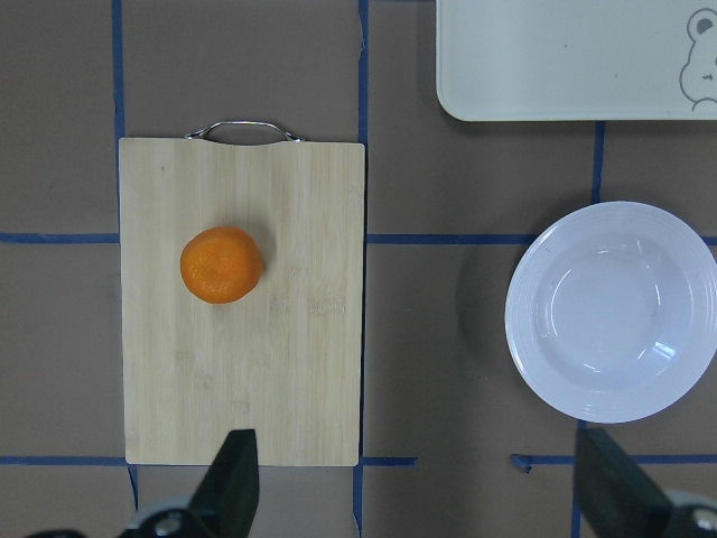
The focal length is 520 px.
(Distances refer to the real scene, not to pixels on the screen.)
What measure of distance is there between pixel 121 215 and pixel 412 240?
0.962 ft

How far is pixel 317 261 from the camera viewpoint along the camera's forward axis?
1.722ft

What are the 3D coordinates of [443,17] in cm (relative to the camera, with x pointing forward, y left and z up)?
(50.9, -8.0, 24.9)

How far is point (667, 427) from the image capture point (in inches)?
22.16

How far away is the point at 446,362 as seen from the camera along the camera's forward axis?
54.8cm

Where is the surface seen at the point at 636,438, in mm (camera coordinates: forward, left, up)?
(563, -299, -182)

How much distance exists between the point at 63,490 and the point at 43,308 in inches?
7.74

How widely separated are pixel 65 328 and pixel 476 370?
42.9cm

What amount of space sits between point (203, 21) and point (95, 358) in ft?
1.168

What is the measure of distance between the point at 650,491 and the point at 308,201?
43.9cm

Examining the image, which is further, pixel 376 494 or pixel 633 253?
pixel 376 494

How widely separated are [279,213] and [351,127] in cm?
11.2

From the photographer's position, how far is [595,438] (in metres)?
0.137

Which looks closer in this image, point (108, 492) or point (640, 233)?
point (640, 233)

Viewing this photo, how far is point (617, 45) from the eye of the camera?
516mm

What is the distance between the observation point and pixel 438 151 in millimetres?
525

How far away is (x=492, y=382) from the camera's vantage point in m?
0.552

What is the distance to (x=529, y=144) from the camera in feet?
1.727

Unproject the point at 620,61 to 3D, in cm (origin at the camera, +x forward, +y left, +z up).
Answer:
(51.8, -25.8, 21.0)

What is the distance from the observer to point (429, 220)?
532 millimetres
